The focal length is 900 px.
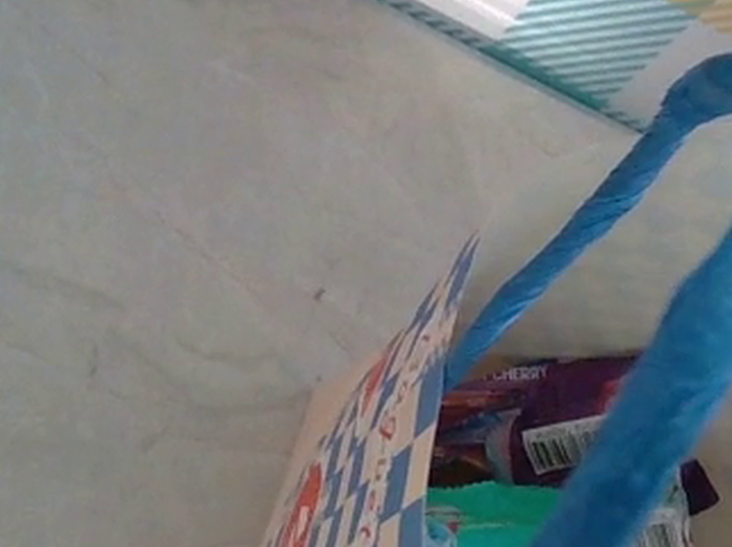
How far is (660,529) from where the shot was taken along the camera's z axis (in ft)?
0.921

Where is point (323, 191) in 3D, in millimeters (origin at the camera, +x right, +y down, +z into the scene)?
(-21, -42, 472)

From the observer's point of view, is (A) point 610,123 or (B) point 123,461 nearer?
(B) point 123,461

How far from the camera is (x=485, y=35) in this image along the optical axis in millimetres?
571

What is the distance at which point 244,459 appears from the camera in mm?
398

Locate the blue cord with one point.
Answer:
(699,325)

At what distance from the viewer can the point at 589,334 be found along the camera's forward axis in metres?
0.304

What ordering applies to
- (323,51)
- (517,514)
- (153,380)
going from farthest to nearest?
(323,51)
(153,380)
(517,514)

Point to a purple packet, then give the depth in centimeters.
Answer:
[551,411], 31.6 centimeters

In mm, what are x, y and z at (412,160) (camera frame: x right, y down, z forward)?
(26, -62, 504)

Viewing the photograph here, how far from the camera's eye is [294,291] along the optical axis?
44.1 centimetres

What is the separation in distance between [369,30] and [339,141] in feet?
0.270

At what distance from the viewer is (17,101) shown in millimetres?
425

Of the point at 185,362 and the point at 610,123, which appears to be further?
the point at 610,123

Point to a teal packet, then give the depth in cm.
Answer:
(492, 541), 24.8 cm

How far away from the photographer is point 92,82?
44.4cm

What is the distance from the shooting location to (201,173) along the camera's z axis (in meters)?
0.448

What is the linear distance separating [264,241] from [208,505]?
0.133 m

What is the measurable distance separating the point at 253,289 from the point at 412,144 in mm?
136

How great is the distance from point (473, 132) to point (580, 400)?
0.253m
